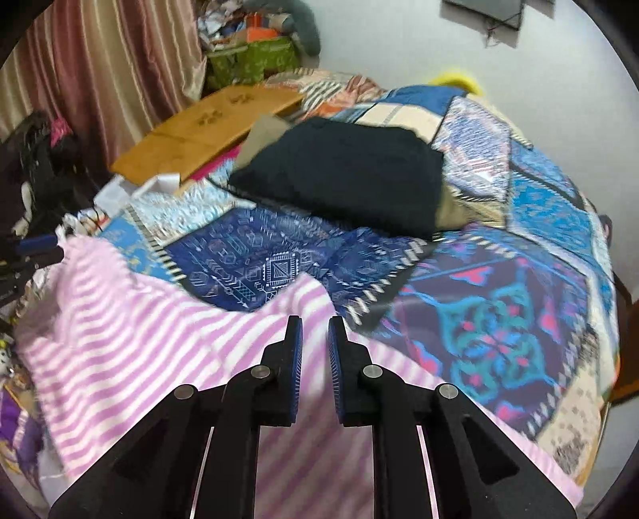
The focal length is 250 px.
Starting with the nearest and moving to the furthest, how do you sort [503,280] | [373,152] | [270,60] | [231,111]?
[503,280]
[373,152]
[231,111]
[270,60]

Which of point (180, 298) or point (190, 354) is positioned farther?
point (180, 298)

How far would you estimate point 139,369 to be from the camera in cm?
14.1

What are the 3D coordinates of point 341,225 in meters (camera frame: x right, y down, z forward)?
(0.031, -0.041, 0.257)

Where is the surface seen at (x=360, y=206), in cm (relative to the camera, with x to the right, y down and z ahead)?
(5.0, -6.1, 24.7)

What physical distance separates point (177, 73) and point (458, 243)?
1.714 metres

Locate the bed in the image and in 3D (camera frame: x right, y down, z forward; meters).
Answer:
(499, 319), at (0.152, 0.044, 0.154)

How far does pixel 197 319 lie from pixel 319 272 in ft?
0.364

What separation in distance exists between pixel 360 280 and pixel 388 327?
57 mm

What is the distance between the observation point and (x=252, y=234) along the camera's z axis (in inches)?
9.83

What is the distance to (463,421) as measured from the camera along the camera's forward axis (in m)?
0.051

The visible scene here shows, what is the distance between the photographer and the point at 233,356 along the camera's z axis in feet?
0.493

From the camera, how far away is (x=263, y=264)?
0.221 m

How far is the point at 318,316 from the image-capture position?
15.0cm

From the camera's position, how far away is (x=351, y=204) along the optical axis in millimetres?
250

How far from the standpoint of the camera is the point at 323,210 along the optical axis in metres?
0.261

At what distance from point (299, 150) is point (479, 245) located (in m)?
0.237

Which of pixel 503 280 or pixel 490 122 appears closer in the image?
pixel 503 280
